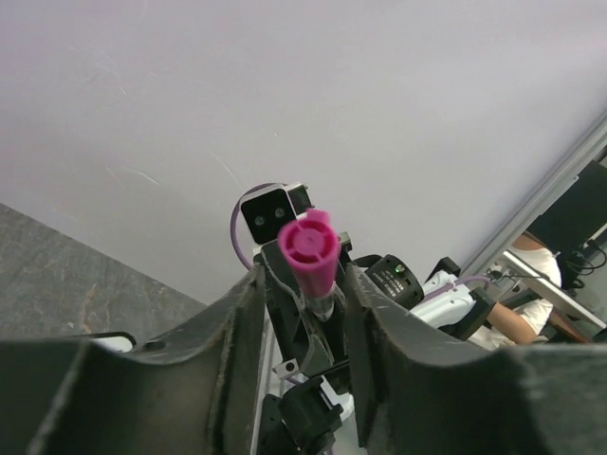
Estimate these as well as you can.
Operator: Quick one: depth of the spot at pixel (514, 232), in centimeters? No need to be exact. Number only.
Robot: 77
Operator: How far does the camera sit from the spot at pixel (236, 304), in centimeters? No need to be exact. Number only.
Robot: 10
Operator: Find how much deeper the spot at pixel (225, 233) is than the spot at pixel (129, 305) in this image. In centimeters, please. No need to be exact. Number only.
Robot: 10
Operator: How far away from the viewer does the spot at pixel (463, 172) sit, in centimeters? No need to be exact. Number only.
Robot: 72
